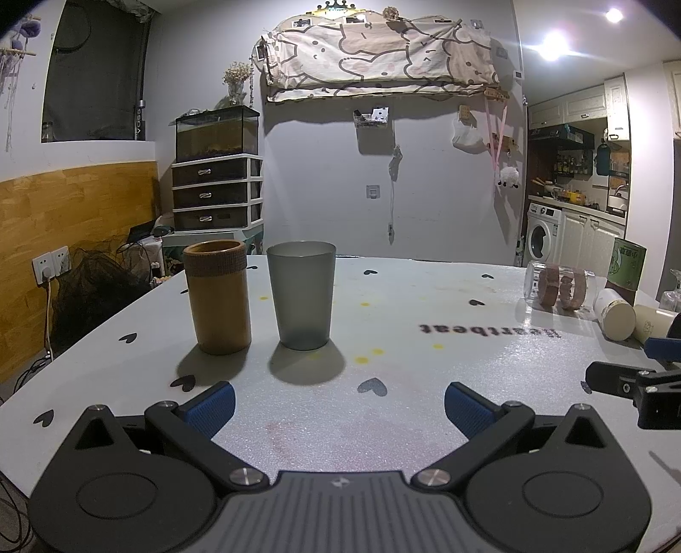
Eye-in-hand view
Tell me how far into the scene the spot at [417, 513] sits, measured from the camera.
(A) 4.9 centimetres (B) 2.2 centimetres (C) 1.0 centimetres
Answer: (A)
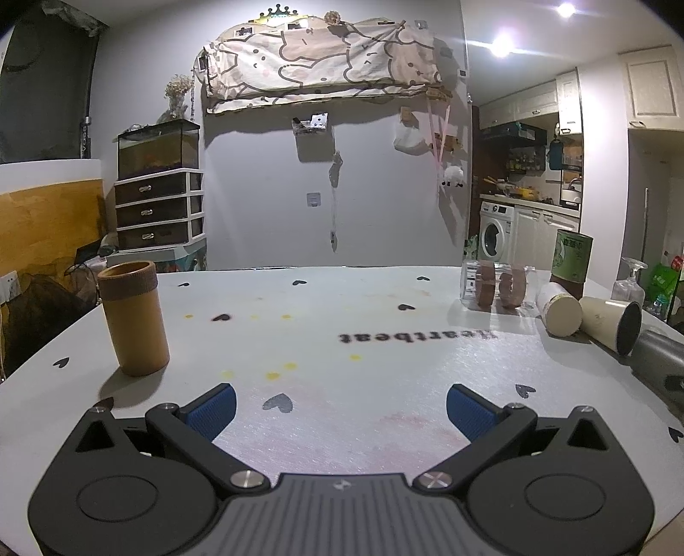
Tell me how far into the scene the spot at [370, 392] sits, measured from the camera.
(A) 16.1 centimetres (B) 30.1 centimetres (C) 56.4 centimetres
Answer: (B)
